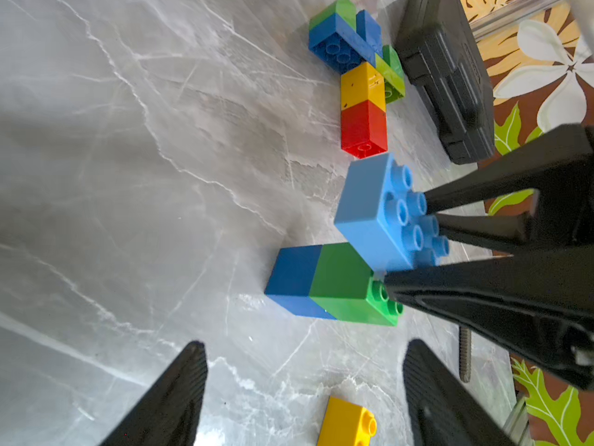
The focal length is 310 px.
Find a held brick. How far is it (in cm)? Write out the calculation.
Position in the image: (379, 216)
Edge pixels: (355, 161), (409, 269)
Span in the image = sqrt((409 - 355)**2 + (269 - 161)**2) = 121 px
Actual span ~ 4.7 cm
Depth = focal length * actual span / span in the image = 310 * 4.7 / 121 = 12.0 cm
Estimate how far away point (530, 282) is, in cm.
9.8
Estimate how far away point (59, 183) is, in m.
0.133
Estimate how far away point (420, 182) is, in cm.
42.1
